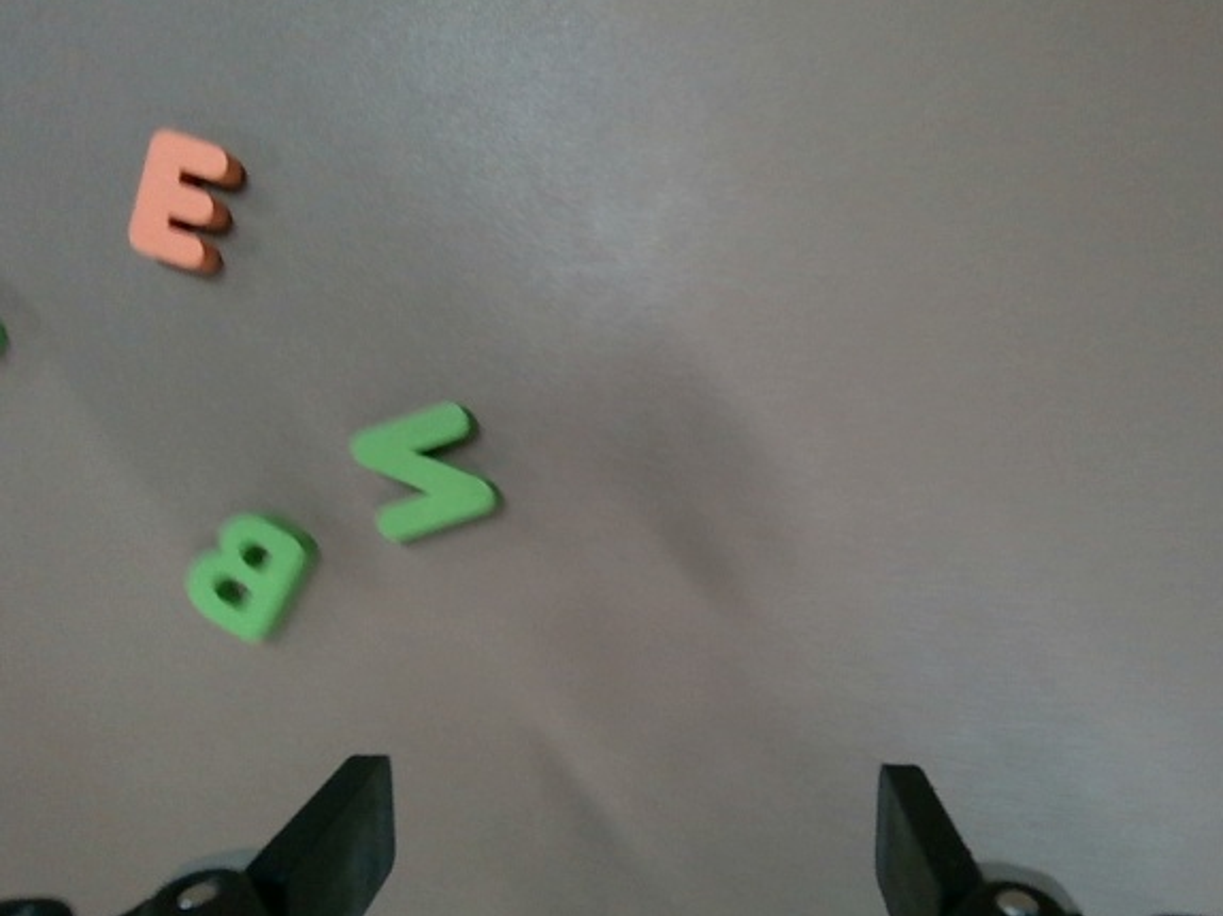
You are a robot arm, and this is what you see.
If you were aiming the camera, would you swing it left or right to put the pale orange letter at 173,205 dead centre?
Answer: Left
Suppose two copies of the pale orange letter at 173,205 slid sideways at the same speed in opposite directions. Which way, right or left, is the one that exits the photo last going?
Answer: Right
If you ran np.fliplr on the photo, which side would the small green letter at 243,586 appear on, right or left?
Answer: Right
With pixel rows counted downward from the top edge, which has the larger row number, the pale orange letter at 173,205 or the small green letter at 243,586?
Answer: The small green letter
